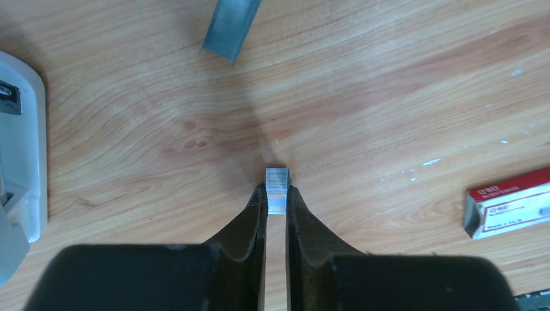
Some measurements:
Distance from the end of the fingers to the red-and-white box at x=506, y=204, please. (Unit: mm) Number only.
134
